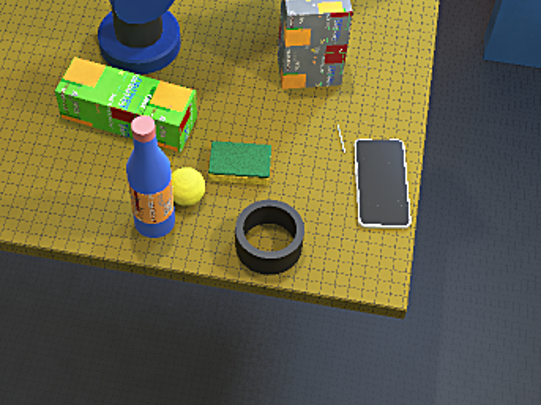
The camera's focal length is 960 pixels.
In this image, the depth of the bottle at <150, 182> is roughly 4.2 ft.
The distance from the camera to point <380, 216> is 4.7 ft.
The image puts the phone at <382, 183> at a depth of 4.8 ft.
Point <134, 194> appears at a camera distance of 4.3 ft.
The range from the camera to point <120, 104> is 4.8 ft.
